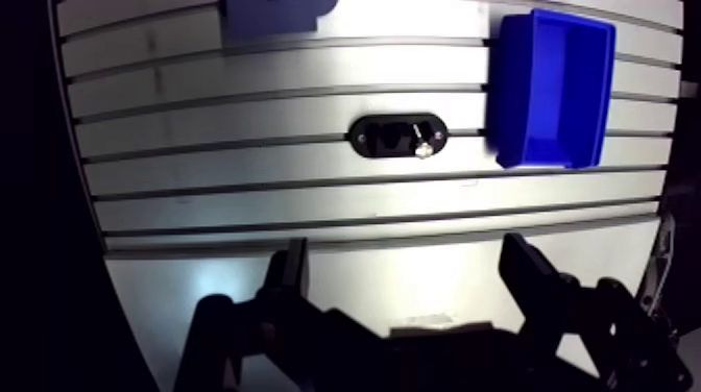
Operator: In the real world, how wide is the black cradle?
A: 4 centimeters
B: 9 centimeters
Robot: A: 4 centimeters
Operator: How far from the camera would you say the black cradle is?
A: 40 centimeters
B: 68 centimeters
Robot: A: 40 centimeters
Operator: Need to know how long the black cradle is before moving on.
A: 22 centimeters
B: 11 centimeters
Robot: B: 11 centimeters
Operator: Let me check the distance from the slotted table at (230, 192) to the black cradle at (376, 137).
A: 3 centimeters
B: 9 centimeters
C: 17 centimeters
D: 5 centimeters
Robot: C: 17 centimeters
